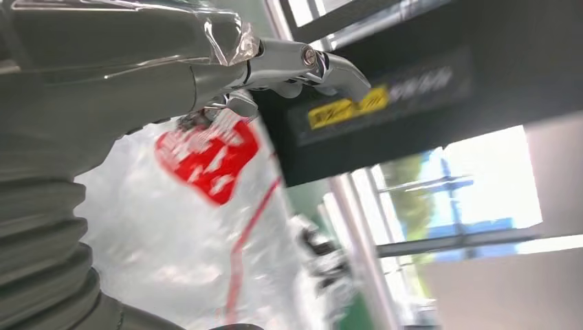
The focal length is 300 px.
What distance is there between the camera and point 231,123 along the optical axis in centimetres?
30.1
